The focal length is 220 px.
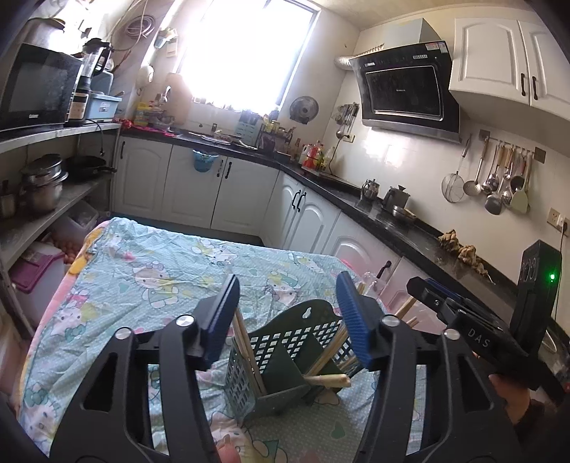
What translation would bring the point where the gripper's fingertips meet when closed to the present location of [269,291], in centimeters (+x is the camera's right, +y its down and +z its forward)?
(-3.4, 10.8, 34.5)

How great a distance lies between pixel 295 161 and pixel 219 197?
84.0cm

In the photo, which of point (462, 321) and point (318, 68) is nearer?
point (462, 321)

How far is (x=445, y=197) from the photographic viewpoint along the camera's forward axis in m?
0.967

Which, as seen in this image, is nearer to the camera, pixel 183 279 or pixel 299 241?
pixel 183 279

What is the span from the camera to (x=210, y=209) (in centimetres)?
160.6

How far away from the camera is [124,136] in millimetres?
1120

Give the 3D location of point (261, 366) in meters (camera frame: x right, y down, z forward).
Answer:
(-0.031, 0.186, 0.251)

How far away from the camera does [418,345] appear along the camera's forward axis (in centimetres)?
6.8

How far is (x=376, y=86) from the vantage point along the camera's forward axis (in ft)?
4.127

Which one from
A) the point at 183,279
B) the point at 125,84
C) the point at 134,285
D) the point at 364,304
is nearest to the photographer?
the point at 364,304

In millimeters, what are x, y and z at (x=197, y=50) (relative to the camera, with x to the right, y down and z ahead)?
(-844, -1704, 1481)

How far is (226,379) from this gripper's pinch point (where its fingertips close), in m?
0.203

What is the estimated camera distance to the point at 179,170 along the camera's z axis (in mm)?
1389

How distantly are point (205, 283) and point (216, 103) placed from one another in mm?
1918

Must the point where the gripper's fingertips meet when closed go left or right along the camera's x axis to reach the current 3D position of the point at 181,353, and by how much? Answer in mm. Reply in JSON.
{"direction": "left", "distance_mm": 36}

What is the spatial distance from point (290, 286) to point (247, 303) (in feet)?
0.444

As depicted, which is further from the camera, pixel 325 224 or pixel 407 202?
pixel 407 202

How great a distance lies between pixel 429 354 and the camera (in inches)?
2.51

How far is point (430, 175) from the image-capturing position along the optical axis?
3.529 ft

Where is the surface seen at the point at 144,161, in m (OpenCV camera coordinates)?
(-0.979, -0.456, 1.261)

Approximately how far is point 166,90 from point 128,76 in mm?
398

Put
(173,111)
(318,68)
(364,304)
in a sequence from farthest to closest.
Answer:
1. (318,68)
2. (173,111)
3. (364,304)

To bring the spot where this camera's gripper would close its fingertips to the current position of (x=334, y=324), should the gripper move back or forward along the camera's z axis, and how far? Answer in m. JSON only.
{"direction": "forward", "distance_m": 0.155}

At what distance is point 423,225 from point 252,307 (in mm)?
1106

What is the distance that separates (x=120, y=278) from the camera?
1.086 feet

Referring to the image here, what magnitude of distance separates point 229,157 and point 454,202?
1.468m
